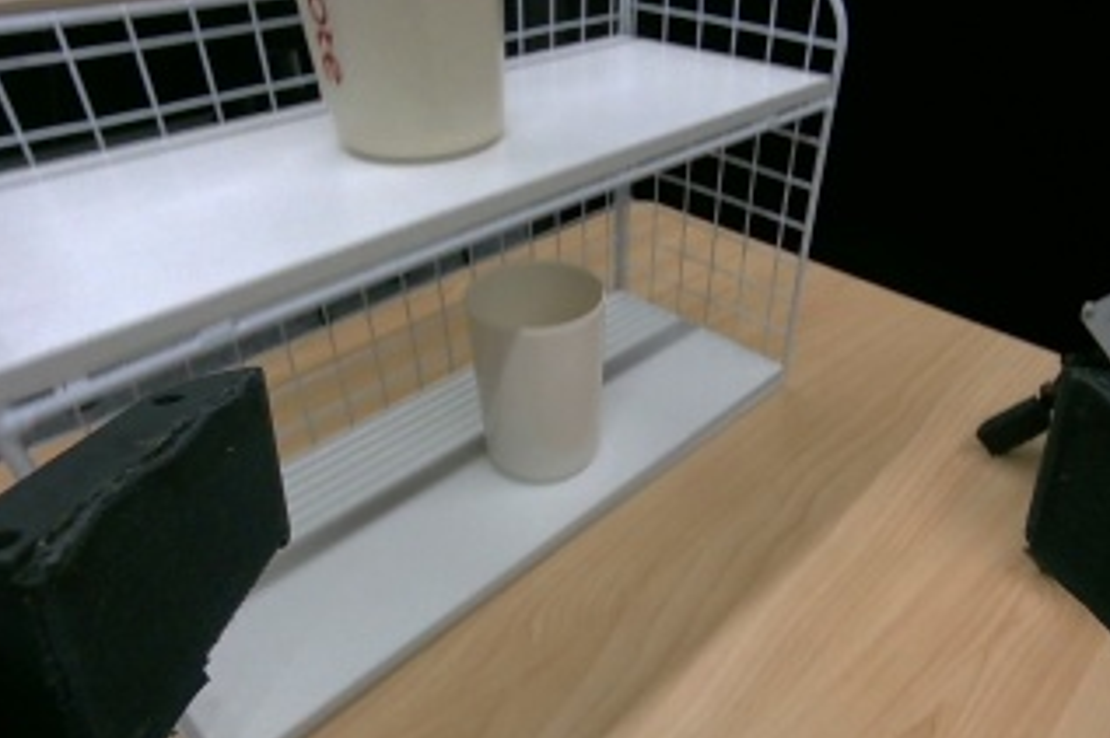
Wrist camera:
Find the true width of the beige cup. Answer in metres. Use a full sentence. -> A gripper closing on the beige cup needs an opening of about 0.064 metres.
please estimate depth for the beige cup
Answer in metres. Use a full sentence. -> From where the picture was taken, the beige cup is about 0.368 metres away.
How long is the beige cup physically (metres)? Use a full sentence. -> End to end, the beige cup spans about 0.118 metres.
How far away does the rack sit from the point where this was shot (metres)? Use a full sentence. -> Looking through the camera, the rack is about 0.561 metres away.
